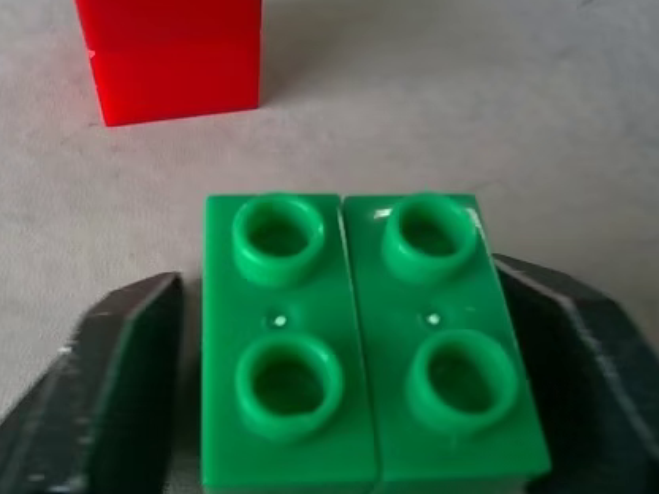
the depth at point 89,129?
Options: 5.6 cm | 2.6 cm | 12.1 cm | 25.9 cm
12.1 cm
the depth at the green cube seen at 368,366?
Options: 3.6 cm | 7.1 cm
7.1 cm
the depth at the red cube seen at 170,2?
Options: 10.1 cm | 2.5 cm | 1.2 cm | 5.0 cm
10.1 cm
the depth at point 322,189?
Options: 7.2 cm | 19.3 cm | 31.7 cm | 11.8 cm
11.8 cm
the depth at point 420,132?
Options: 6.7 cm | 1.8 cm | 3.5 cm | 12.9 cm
12.9 cm
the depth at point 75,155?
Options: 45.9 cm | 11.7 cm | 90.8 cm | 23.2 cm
11.7 cm
